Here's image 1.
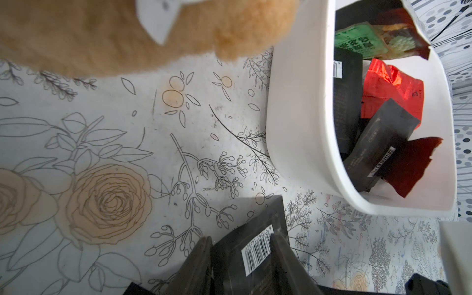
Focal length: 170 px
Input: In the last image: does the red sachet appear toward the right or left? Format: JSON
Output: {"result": "right"}
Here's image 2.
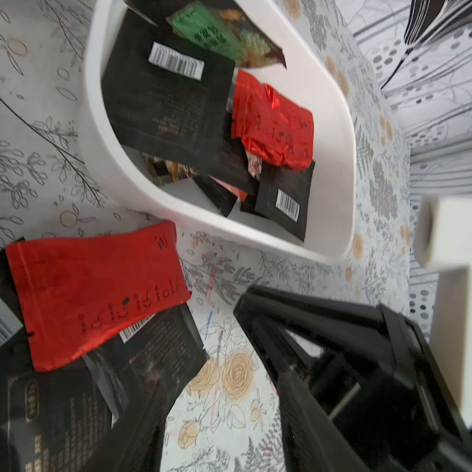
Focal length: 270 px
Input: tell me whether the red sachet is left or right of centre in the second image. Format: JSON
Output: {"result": "left"}
